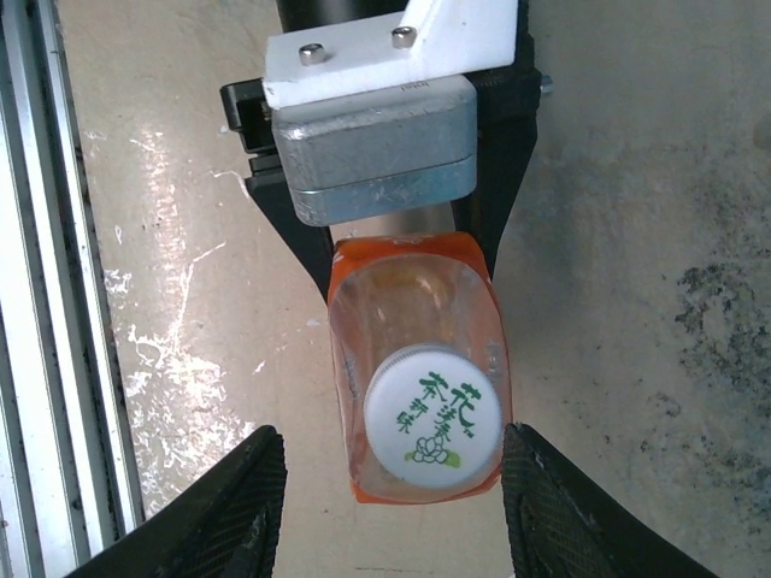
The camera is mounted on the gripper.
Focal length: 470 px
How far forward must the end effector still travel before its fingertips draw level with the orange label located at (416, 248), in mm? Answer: 65 mm.
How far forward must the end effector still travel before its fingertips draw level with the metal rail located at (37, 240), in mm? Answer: 208 mm.
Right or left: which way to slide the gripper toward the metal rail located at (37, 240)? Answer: Left, no doubt.
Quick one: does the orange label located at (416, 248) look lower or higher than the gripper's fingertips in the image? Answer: The orange label located at (416, 248) is higher in the image.
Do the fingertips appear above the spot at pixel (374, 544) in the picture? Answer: Yes.
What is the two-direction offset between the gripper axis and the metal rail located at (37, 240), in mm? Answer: You'd move 229 mm to the left and 40 mm down.
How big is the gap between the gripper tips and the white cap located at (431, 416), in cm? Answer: About 1.1 cm.
